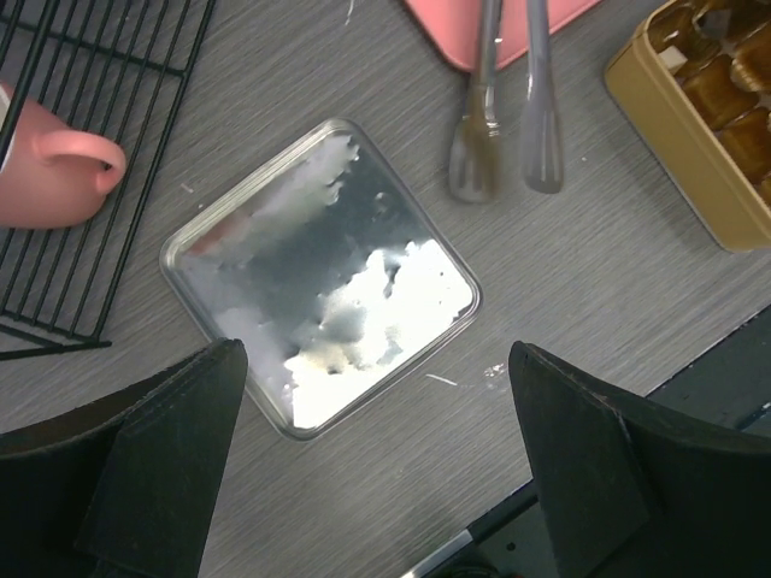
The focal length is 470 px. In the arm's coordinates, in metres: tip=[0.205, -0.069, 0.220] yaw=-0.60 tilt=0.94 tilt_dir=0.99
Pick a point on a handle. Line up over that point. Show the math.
Handle: pixel (60, 143)
Going straight down, the gripper lands at: (384, 333)
Error right in the picture ≈ -0.175 m
Error up in the picture ≈ 0.106 m
Picture right, in the arm's axes = (cos(yaw), sin(yaw)) = (cos(-0.60), sin(-0.60)) = (0.825, -0.565)
Picture up, in the arm's axes = (-sin(yaw), cos(yaw)) = (0.565, 0.825)
Move = error right * picture right + error up * picture up = -0.175 * (0.825, -0.565) + 0.106 * (0.565, 0.825) = (-0.084, 0.186) m
New position = tip + move = (0.205, -0.069) + (-0.084, 0.186) = (0.121, 0.117) m
Distance to move = sqrt((-0.084)^2 + 0.186^2) = 0.204 m
Already lined up (within 0.02 m)? 0.204 >= 0.02, so no
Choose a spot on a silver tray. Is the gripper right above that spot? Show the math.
Silver tray: pixel (317, 264)
Going straight down, the gripper lands at: (384, 333)
Error right in the picture ≈ -0.051 m
Error up in the picture ≈ 0.052 m
Picture right, in the arm's axes = (cos(yaw), sin(yaw)) = (cos(-0.60), sin(-0.60)) = (0.825, -0.565)
Picture up, in the arm's axes = (-sin(yaw), cos(yaw)) = (0.565, 0.825)
Move = error right * picture right + error up * picture up = -0.051 * (0.825, -0.565) + 0.052 * (0.565, 0.825) = (-0.013, 0.072) m
New position = tip + move = (0.205, -0.069) + (-0.013, 0.072) = (0.192, 0.003) m
Distance to move = sqrt((-0.013)^2 + 0.072^2) = 0.073 m
Lined up (within 0.02 m)? 0.073 >= 0.02, so no
